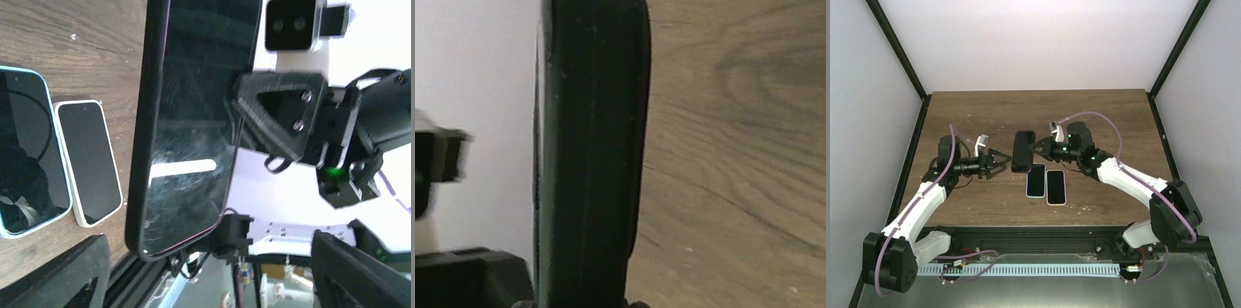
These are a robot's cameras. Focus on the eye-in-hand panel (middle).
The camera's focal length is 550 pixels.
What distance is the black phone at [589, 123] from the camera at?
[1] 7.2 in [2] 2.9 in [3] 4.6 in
[2] 2.9 in
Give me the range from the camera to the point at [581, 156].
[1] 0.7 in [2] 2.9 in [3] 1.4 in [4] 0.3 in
[2] 2.9 in
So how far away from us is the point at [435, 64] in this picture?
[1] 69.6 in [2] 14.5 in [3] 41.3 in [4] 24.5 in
[4] 24.5 in
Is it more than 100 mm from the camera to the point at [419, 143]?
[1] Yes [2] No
[1] Yes
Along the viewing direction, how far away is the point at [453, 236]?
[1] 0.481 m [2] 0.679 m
[2] 0.679 m
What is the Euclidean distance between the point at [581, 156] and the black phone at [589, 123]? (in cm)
0.5 cm
